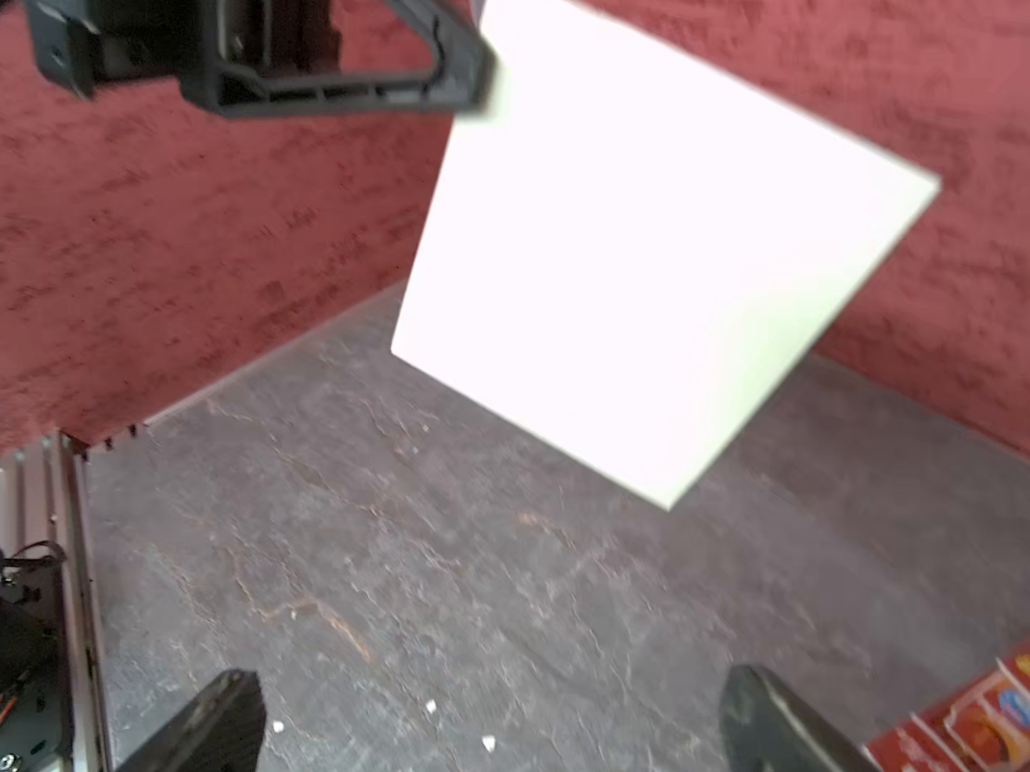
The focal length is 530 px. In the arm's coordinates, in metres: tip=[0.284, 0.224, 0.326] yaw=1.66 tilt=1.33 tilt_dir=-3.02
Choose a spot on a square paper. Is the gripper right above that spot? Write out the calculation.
Square paper: at (663, 225)
Where the gripper would land: below the picture
Gap right in the picture ≈ 0.053 m
Gap up in the picture ≈ 0.104 m
Picture right, in the arm's axes = (cos(yaw), sin(yaw)) = (cos(1.66), sin(1.66)) = (-0.089, 0.996)
Picture up, in the arm's axes = (-sin(yaw), cos(yaw)) = (-0.996, -0.089)
Move = gap right × picture right + gap up × picture up = 0.053 × (-0.089, 0.996) + 0.104 × (-0.996, -0.089) = (-0.108, 0.044) m
Target = tip + move = (0.284, 0.224) + (-0.108, 0.044) = (0.176, 0.268) m
Distance to move = √((-0.108)² + 0.044²) = 0.117 m
Lined up (within 0.02 m)? 0.117 ≥ 0.02, so no
